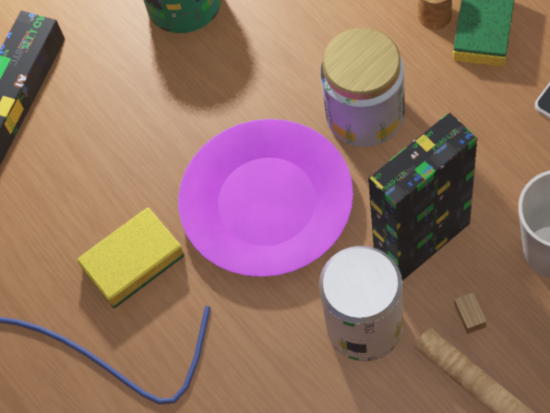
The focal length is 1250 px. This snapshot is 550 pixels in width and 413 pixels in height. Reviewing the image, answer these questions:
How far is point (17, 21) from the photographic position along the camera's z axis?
4.458 feet

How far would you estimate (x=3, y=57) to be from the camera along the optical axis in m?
1.340

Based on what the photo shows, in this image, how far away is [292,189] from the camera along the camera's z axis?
1275 millimetres

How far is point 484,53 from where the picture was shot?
1301 millimetres

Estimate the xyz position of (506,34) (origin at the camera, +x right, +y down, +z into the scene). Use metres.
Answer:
(0.242, -0.180, 1.306)

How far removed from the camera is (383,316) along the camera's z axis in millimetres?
1097

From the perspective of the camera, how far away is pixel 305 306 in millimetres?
1222

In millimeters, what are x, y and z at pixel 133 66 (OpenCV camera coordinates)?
(-153, -152, 1365)

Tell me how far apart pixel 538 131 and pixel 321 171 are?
8.95 inches

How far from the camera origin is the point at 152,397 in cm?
119.2

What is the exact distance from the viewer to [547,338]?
118.3 cm

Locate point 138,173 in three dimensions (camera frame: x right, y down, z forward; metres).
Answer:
(-0.141, -0.034, 1.307)

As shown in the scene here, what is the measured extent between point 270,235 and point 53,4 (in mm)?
385

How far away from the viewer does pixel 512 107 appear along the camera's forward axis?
1.296m

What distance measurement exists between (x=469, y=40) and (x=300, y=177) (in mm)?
231
